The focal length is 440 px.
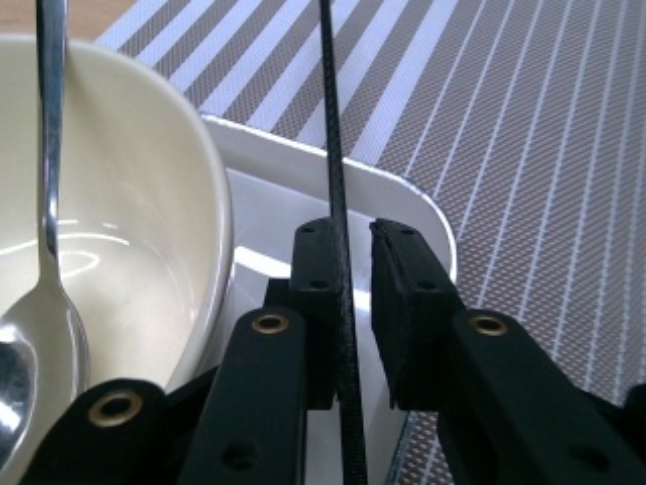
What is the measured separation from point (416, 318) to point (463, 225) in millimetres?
90

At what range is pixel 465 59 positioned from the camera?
197 millimetres

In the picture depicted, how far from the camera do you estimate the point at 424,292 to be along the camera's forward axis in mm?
74

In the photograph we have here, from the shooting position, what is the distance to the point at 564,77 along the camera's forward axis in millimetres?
191

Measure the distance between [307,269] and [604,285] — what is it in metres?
0.121

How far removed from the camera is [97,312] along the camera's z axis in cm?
12.9

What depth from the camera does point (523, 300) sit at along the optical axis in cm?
14.2

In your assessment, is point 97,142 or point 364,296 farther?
point 364,296

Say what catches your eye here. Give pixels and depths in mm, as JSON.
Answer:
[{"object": "cream bowl", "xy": [142, 182], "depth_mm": 123}, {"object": "metal spoon", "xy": [43, 304], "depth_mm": 108}, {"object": "white square plate", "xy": [376, 192], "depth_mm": 148}, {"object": "striped placemat", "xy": [546, 152], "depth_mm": 171}, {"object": "thin black chopstick", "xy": [332, 130], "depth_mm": 162}]

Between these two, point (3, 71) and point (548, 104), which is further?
point (548, 104)

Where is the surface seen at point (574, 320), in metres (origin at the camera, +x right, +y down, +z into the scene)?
(0.081, 0.025, 0.142)

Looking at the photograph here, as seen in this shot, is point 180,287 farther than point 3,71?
Yes

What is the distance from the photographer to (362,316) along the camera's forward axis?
133 millimetres

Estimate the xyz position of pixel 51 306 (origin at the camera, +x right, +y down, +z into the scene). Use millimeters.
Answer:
(-68, 16, 109)

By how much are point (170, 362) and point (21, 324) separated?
38mm

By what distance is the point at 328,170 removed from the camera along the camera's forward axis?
0.150 m

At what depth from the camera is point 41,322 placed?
0.348ft

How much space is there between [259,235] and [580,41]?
0.175 m
